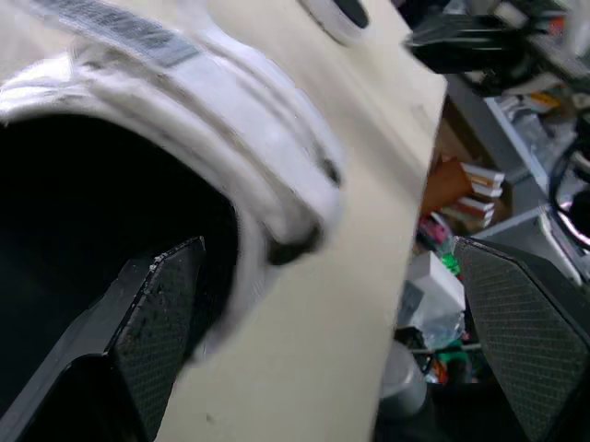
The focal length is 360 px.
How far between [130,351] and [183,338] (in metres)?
0.02

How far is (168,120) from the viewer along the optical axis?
0.08 metres

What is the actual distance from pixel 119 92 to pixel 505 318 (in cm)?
9.9

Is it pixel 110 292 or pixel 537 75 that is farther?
pixel 537 75

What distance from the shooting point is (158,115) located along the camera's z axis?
83 mm

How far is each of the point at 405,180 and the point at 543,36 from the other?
16.6cm

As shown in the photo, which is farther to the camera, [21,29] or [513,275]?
[21,29]

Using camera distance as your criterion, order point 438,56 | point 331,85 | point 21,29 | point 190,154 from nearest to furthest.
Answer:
point 190,154 → point 21,29 → point 438,56 → point 331,85

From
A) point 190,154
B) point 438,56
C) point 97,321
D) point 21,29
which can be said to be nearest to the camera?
point 97,321

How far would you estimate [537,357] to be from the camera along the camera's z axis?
0.07 m

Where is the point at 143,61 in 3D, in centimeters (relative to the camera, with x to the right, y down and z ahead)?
(-3.6, -3.8, 8.4)

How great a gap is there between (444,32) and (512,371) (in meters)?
0.20

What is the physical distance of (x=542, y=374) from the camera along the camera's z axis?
0.216 feet

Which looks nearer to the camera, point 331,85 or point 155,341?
point 155,341

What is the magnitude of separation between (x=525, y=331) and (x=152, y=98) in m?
0.09

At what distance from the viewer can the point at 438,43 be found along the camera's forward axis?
0.21 meters

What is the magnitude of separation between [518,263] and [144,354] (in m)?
0.08

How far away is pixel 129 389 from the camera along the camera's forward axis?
60 millimetres

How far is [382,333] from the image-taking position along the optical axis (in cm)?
23.4

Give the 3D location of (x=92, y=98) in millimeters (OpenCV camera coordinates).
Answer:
(-47, -28, 83)

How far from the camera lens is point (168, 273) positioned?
2.97 inches

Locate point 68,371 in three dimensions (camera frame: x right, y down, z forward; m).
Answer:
(-0.034, 0.023, 0.054)

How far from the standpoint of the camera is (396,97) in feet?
1.44
